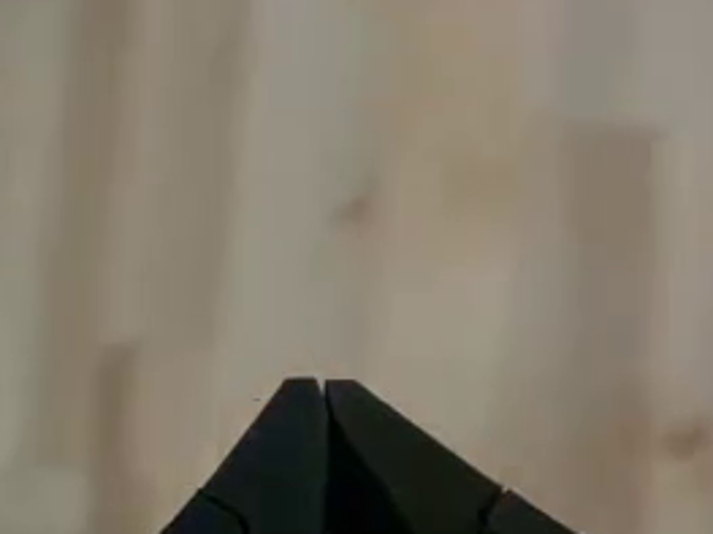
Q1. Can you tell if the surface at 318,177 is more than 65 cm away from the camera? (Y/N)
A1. N

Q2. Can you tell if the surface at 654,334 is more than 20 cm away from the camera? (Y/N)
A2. Y

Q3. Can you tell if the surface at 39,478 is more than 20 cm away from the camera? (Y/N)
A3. Y

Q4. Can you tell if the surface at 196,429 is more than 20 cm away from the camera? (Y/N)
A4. Y

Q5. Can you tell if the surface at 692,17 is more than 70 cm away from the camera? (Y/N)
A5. N

